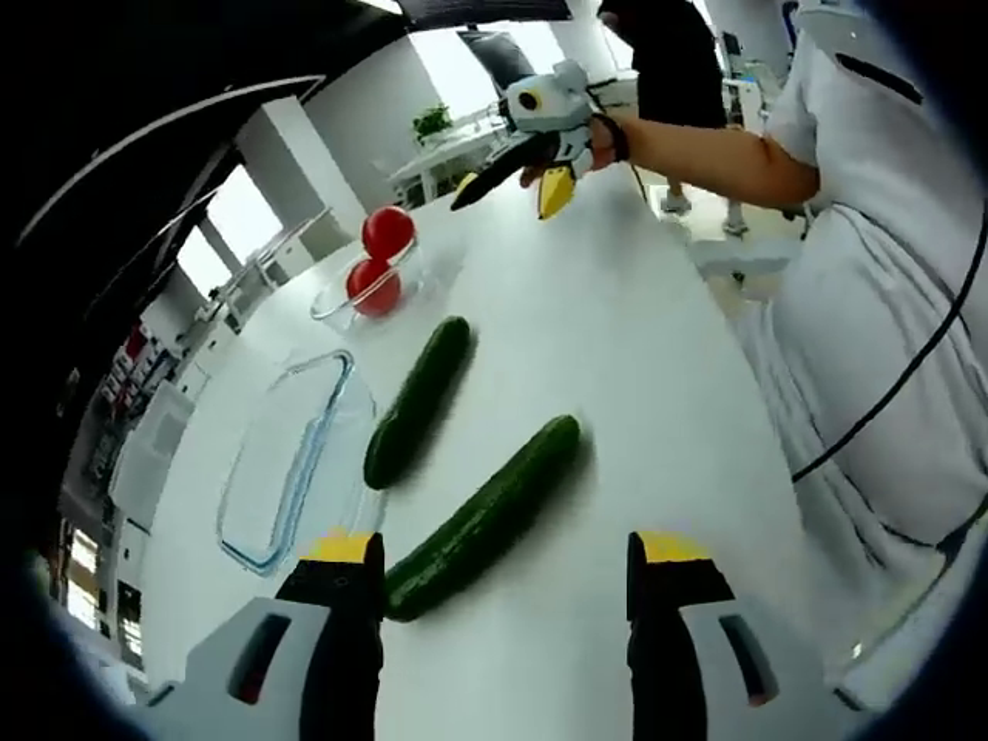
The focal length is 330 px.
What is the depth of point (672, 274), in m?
0.252
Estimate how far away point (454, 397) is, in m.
0.257
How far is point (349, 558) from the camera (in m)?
0.079
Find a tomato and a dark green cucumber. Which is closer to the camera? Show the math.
Tomato: at (389, 227), depth ≈ 33.6 cm
Dark green cucumber: at (399, 436), depth ≈ 21.9 cm
Comparison: 21.9 < 33.6
Closer to the camera: dark green cucumber
